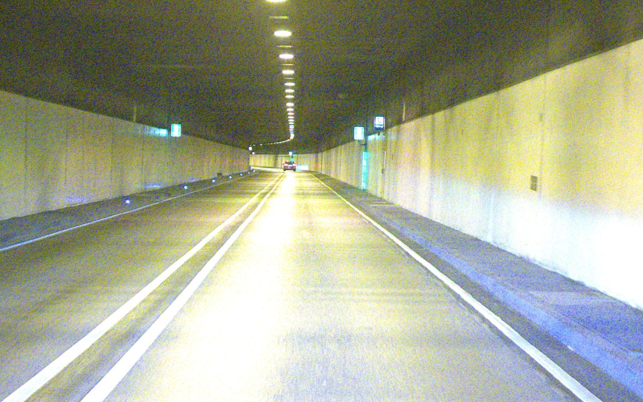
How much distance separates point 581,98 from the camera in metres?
18.2

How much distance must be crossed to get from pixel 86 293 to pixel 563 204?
6.40m

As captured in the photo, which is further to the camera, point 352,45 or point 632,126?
point 352,45

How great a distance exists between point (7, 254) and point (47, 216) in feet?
31.6

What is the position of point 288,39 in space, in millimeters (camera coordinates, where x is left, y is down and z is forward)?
(916, -4385, 40493)

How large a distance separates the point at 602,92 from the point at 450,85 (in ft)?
63.2

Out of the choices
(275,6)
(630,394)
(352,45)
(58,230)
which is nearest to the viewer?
(630,394)

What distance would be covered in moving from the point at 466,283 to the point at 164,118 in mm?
45346

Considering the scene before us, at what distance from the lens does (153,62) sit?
53.2m

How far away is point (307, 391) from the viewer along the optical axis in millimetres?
9804

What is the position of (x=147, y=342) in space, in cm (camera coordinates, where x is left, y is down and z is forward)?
(146, 118, 1245)

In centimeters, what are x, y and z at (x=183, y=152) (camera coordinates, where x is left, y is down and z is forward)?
(672, -236, 7174)

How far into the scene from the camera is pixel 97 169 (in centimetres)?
4327

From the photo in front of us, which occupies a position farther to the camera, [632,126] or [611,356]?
[632,126]

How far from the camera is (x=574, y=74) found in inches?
741

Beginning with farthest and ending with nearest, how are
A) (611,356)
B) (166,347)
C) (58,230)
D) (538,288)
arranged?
1. (58,230)
2. (538,288)
3. (166,347)
4. (611,356)

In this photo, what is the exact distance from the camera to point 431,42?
41.5m

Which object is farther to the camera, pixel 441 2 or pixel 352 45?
pixel 352 45

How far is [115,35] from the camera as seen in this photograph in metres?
41.2

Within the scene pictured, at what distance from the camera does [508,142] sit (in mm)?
25075

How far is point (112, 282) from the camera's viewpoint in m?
18.2

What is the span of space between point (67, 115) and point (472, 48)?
38.7ft

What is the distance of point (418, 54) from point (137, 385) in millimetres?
38022
